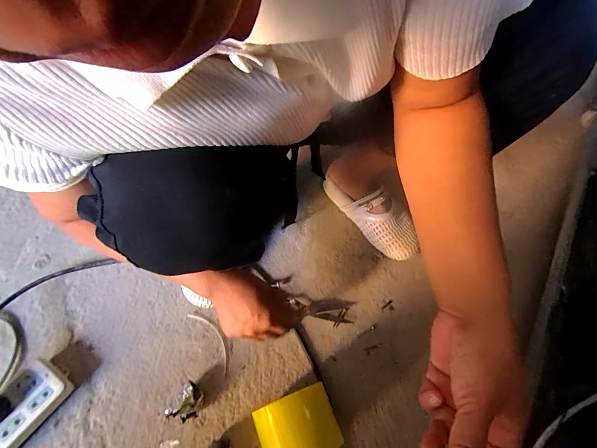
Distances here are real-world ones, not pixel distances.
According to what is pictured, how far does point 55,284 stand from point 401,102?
25.27 inches

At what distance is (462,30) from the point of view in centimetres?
20.9

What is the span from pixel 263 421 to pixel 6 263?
0.548m

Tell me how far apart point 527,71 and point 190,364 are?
1.975 feet

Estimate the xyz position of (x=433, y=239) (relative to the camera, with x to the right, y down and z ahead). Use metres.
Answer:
(0.120, 0.014, 0.289)

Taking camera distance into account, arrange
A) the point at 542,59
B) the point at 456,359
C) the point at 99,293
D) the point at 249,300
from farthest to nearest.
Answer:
1. the point at 99,293
2. the point at 249,300
3. the point at 542,59
4. the point at 456,359

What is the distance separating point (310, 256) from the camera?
64.3 centimetres

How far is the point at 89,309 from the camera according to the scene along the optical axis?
1.848 ft

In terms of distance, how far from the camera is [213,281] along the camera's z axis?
0.422 meters

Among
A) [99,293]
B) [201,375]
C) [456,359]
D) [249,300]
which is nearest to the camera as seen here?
[456,359]

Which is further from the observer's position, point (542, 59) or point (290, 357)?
point (290, 357)

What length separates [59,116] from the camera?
0.180m

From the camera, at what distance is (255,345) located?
552 mm

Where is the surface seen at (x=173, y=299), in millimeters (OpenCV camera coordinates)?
(-224, 135, 581)

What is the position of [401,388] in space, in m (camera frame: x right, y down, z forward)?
(0.168, 0.269, 0.529)

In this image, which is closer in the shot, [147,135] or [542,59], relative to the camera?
[147,135]

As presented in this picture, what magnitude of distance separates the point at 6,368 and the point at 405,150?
2.143ft

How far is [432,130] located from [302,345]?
0.409m

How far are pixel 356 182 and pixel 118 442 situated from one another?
1.870ft

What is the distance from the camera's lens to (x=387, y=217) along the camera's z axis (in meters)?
0.625

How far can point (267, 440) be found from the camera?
42.6cm

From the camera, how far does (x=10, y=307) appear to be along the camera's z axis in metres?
0.550

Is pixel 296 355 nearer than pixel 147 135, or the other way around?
pixel 147 135
